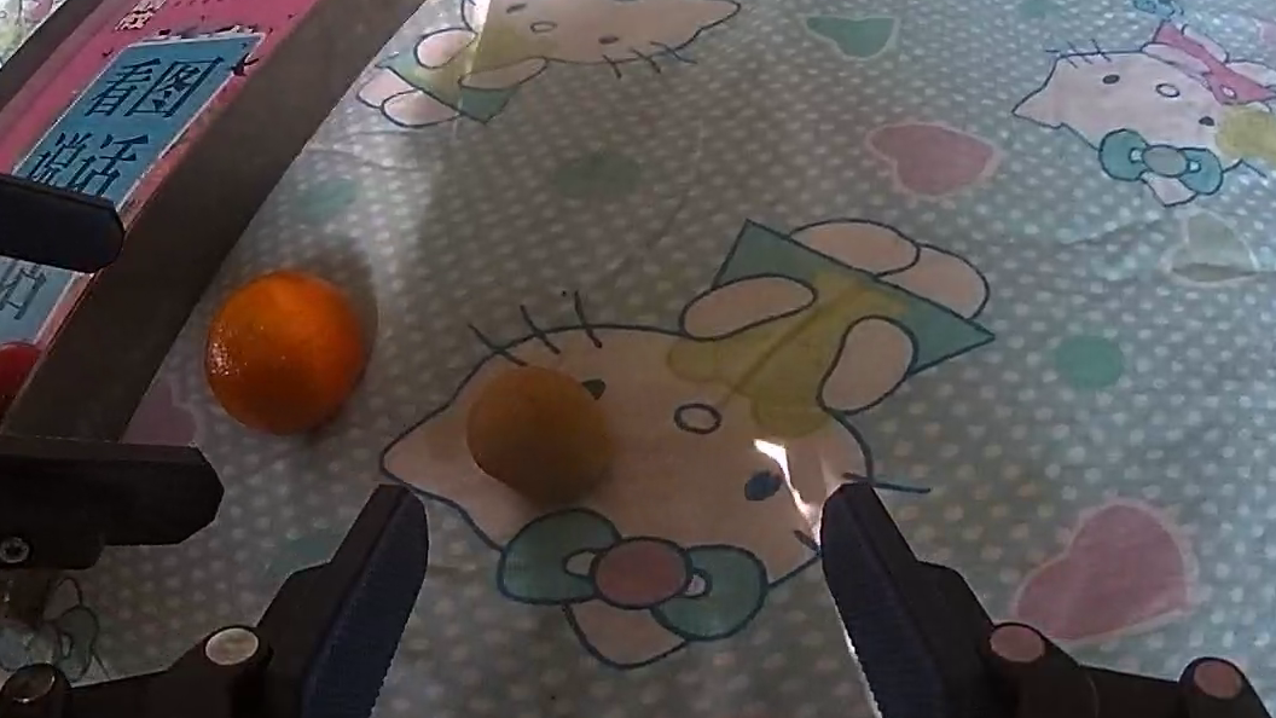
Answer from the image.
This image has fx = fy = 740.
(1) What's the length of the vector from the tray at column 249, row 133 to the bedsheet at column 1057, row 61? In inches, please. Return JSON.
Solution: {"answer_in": 10.3}
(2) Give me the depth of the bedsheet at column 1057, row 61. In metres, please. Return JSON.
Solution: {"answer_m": 0.206}
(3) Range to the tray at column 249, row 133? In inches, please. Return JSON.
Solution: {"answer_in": 8.1}
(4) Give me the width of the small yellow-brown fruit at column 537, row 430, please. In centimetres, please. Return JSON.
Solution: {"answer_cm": 3.1}
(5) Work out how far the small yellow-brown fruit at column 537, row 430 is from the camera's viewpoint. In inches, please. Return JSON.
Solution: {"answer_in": 5.6}
